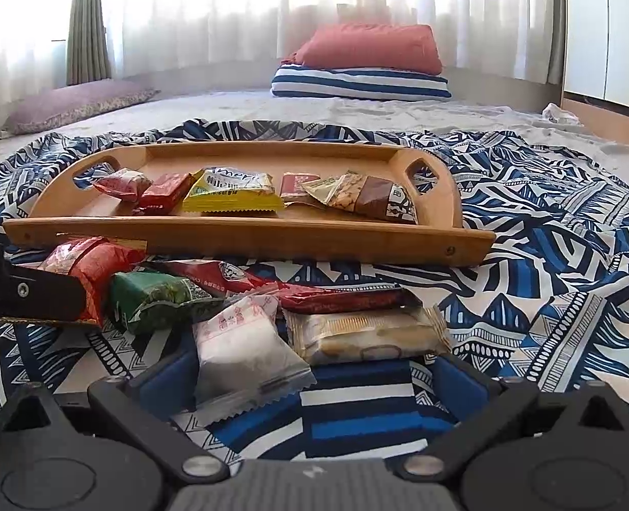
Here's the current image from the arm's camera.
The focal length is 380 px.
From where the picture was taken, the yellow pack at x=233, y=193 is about 27.9 cm away.
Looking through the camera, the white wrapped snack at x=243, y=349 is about 13.7 cm away.
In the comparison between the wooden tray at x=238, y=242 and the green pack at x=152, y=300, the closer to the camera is the green pack.
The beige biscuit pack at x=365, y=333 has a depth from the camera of 15.4 cm.
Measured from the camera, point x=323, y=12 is 144.2 cm away.
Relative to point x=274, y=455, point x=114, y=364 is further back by 3.4 cm.
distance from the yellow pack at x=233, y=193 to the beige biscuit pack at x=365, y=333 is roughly 16.9 cm
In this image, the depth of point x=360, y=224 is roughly 23.2 cm.
